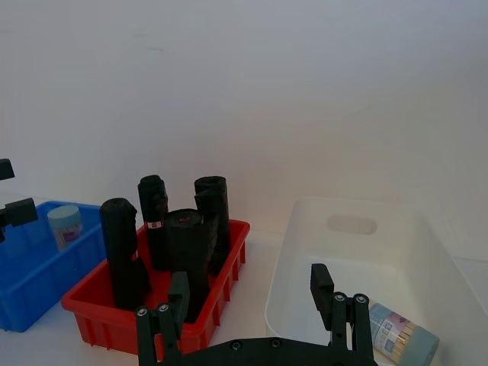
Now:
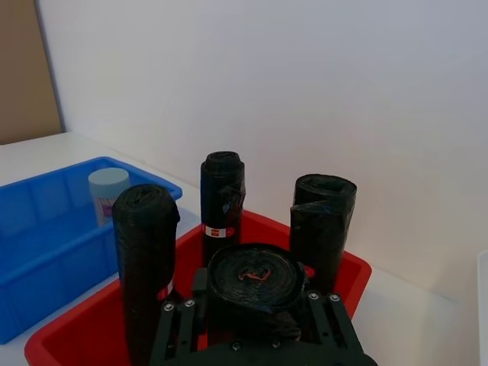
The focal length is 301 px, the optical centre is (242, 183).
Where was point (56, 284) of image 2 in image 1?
[50, 286]
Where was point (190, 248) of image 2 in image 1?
[139, 241]
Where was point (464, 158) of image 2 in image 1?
[284, 153]
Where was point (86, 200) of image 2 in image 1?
[39, 238]
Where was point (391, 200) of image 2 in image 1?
[257, 186]
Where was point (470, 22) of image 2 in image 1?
[265, 86]
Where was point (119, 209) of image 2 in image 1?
[105, 211]
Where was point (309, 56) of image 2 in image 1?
[189, 109]
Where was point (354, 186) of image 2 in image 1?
[224, 178]
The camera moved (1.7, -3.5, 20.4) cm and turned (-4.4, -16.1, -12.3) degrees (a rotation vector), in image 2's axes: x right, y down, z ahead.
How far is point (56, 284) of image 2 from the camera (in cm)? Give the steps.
Match in image 1: (50, 286)
Lens distortion: small
Without the rotation = (50, 286) rotated by (4.4, 16.1, 12.3) degrees = (143, 221)
Parallax in x = 143 - 56 = 87 px
Pixels from centre = 143 - 242 = -99 px
Depth = (focal length * move right - pixels from centre * move ahead) / parallax = (301 * 1.7 - (-99) * 20.4) / 87 = (511.7 - (-2019.6)) / 87 = 2531.3 / 87 = 29.1 cm
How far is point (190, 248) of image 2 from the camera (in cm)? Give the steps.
Match in image 1: (139, 241)
Lens distortion: small
Without the rotation = (139, 241) rotated by (4.4, 16.1, 12.3) degrees = (221, 202)
Parallax in y = 202 - 248 = -46 px
Pixels from centre = 202 - 183 = 19 px
Depth = (focal length * move down - pixels from centre * move ahead) / parallax = (301 * (-3.5) - 19 * 20.4) / (-46) = (-1053.5 - 387.6) / (-46) = -1441.1 / (-46) = 31.3 cm
